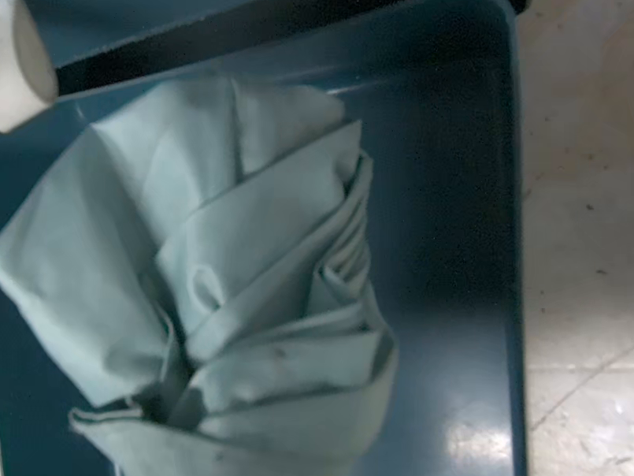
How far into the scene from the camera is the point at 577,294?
0.175 metres

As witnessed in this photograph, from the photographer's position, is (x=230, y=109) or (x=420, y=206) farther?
(x=420, y=206)

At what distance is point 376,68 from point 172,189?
0.117 m

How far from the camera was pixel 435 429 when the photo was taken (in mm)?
190

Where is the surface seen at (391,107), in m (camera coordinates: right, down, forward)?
(0.023, -0.040, 0.183)

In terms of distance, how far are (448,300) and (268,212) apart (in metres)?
0.117

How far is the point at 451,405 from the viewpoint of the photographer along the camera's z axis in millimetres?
187

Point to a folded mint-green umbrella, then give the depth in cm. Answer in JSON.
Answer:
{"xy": [220, 285], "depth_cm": 7.7}

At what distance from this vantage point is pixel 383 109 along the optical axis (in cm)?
18.4

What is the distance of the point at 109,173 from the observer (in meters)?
0.082

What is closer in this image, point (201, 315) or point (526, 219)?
point (201, 315)

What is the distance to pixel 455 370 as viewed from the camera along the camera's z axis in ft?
0.609

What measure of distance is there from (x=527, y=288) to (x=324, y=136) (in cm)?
11.5

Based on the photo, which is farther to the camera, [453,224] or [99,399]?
[453,224]

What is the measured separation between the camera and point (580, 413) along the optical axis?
0.580ft

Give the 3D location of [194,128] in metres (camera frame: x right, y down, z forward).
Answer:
(-0.019, -0.016, 0.081)

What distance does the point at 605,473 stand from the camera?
6.95 inches

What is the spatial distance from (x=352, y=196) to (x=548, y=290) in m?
0.112
